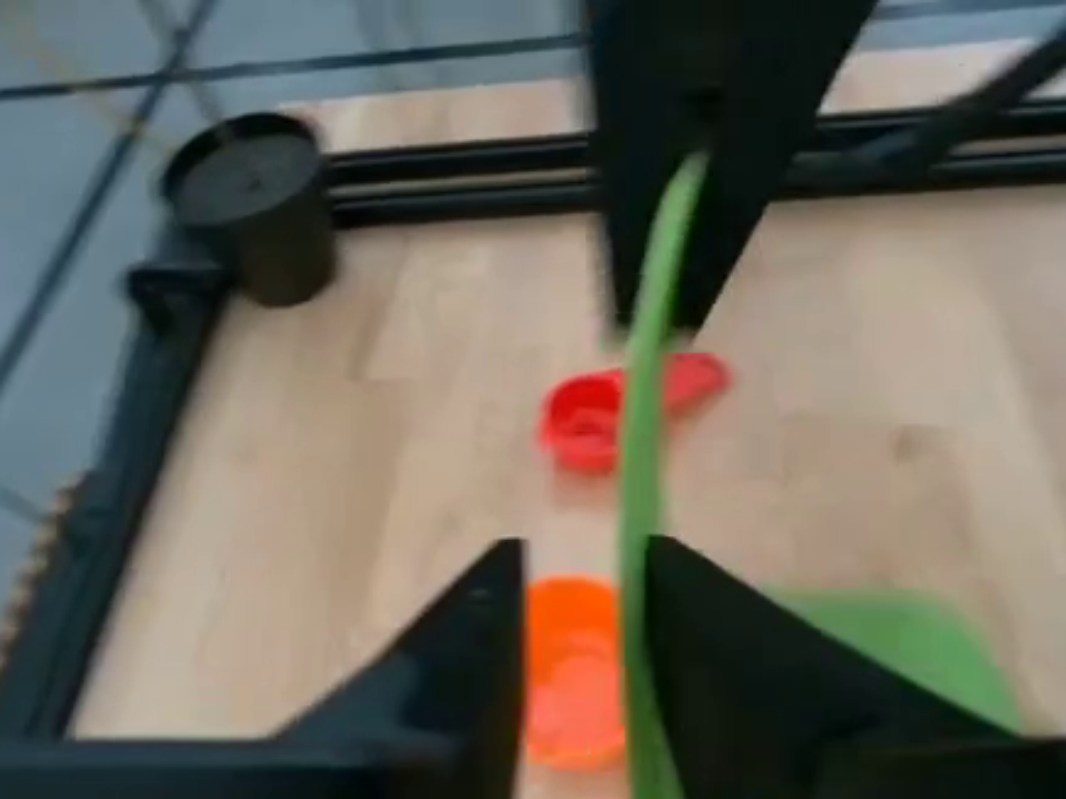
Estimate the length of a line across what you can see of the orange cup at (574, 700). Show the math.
Physical size ≈ 8.9 cm
Edges: (574, 577), (574, 768)
Apparent size = 768 - 577 = 191 px
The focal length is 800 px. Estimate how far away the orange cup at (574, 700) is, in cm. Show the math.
Distance = focal length · physical size / apparent size = 800 · 8.9 / 191 = 37.3 cm
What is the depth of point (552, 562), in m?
0.45
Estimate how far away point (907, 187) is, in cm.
56.7
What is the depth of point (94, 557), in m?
0.47
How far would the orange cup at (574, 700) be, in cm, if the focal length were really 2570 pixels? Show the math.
Distance = focal length · physical size / apparent size = 2570 · 8.9 / 191 = 119.8 cm
